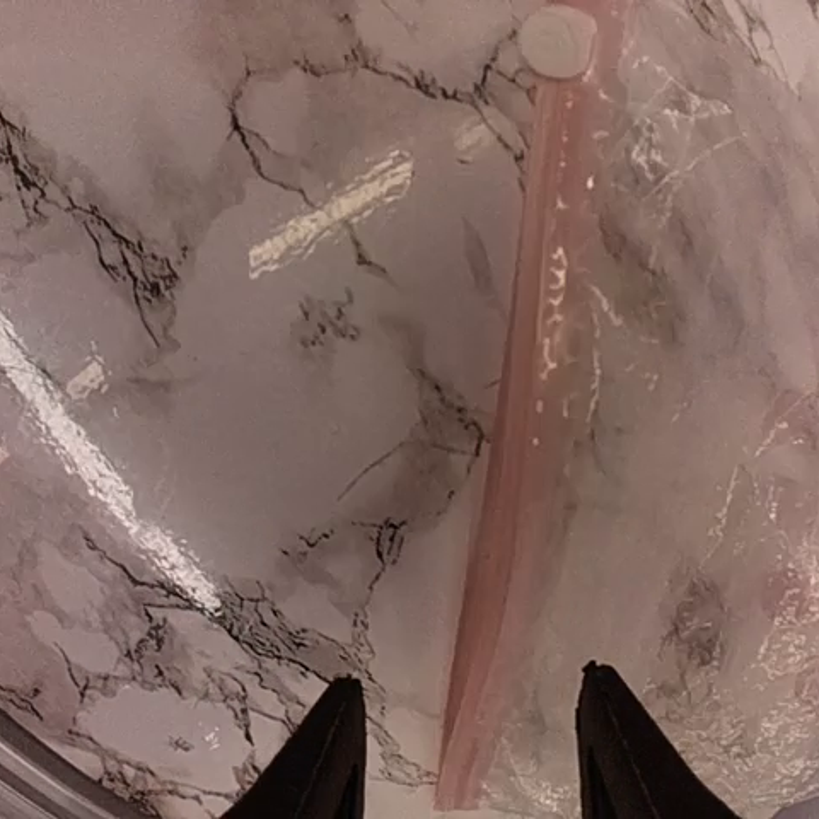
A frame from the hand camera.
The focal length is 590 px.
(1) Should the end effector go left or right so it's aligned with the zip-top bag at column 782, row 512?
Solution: right
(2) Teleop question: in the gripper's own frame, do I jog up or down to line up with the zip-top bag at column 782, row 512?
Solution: down
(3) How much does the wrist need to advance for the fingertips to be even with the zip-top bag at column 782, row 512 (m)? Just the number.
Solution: 0.125
